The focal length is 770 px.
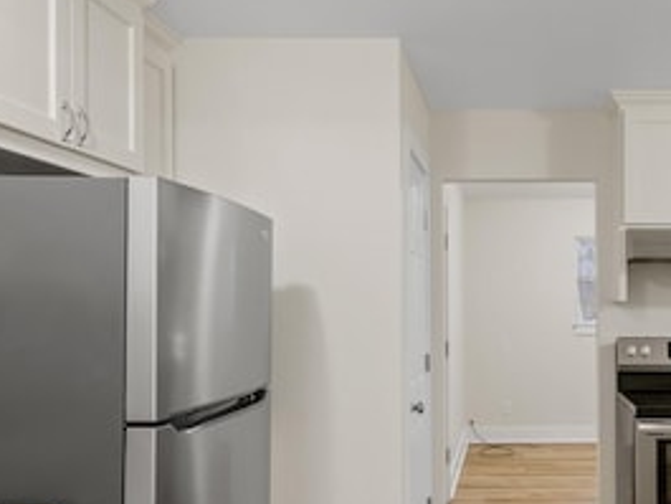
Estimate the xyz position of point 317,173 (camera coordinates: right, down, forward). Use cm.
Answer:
(-4, -29, 300)

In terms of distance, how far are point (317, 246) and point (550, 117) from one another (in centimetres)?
163

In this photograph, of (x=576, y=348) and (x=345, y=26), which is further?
(x=576, y=348)

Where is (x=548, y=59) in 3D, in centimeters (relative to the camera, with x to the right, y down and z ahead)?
(87, -78, 307)

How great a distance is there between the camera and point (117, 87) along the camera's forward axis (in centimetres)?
254

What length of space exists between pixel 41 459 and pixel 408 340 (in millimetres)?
1611

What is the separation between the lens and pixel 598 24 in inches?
104

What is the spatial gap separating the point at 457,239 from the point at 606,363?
126 inches

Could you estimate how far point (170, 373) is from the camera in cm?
180

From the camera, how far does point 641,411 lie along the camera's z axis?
3.09m

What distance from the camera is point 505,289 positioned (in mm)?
7240

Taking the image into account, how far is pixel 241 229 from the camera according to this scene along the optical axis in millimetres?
2194

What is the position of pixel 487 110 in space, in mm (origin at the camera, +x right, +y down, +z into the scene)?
(801, -733, 3949)

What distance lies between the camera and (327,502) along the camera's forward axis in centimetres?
292

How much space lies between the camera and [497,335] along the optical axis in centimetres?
721

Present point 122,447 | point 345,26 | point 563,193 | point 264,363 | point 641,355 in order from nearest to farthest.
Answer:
1. point 122,447
2. point 264,363
3. point 345,26
4. point 641,355
5. point 563,193

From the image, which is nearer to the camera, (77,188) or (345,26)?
(77,188)

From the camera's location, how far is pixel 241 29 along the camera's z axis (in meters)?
3.00

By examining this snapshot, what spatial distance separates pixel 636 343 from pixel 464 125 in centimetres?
143

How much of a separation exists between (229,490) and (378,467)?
948mm

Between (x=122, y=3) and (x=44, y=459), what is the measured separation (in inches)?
56.2

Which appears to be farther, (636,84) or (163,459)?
(636,84)

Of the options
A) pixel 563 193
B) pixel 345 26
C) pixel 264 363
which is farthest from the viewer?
pixel 563 193
